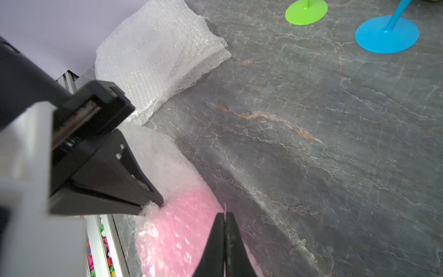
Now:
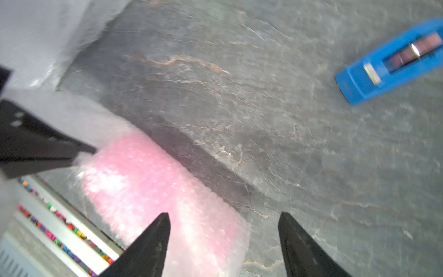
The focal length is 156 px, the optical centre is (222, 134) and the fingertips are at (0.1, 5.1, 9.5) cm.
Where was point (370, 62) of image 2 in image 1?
out of view
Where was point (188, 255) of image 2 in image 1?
out of view
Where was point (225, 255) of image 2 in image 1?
out of view
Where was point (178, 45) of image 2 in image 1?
[264, 102]
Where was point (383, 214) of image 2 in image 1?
out of view
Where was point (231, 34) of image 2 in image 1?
[329, 99]
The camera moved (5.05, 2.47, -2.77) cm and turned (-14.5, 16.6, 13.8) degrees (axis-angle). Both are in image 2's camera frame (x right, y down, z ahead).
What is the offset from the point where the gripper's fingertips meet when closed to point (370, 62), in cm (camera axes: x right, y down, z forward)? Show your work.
Same point in image 1: out of view, so can't triangulate
Estimated depth ≈ 20.0 cm
Right of the camera ≈ 19.1 cm
Down from the camera ≈ -8.7 cm
Offset = (right, down, depth) - fingertips = (19.1, -8.7, 20.0) - (0.1, 5.1, 9.5) = (19.0, -13.8, 10.5) cm
Between the fingers? no
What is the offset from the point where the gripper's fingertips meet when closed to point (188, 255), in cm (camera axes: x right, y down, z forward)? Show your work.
Same point in image 1: out of view, so can't triangulate
Estimated depth ≈ 15.0 cm
Right of the camera ≈ -3.3 cm
Down from the camera ≈ 10.9 cm
Offset = (right, down, depth) - fingertips = (-3.3, 10.9, 15.0) - (0.1, 5.1, 9.5) = (-3.4, 5.8, 5.5) cm
Between the fingers? no
